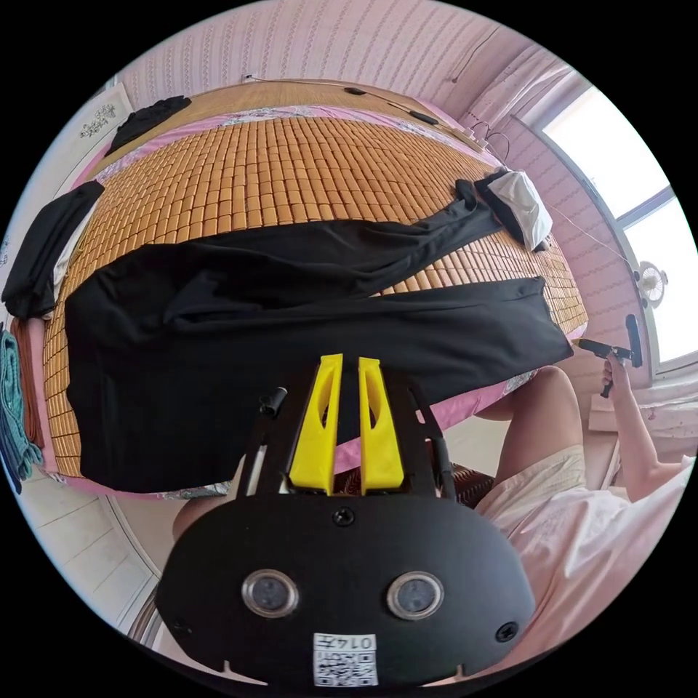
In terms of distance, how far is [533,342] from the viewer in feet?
1.370

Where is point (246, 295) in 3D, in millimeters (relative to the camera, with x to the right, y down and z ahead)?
(-150, -87, 264)

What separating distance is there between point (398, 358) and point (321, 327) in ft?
0.404

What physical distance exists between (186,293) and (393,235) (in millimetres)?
360

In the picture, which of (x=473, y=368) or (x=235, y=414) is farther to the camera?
(x=473, y=368)

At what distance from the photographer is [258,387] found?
0.248m

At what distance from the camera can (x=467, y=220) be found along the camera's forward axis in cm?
43.4

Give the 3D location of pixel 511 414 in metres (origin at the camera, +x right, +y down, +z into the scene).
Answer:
(0.489, 0.175, 0.496)

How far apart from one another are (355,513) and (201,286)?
33.0cm

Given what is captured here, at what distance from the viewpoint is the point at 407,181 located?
41.9 cm

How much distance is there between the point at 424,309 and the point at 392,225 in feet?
0.575

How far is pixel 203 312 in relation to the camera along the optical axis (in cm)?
23.9

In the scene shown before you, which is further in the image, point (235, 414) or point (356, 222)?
point (356, 222)

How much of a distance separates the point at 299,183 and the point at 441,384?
48.8cm

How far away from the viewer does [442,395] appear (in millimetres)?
317

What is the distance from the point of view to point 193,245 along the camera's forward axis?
242 mm

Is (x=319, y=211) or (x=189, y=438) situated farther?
(x=319, y=211)

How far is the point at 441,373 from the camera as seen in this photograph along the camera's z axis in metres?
0.321

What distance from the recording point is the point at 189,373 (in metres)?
0.226

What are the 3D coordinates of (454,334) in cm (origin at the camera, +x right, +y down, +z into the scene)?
(18.6, -3.9, 34.2)

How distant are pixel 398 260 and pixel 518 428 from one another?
494mm
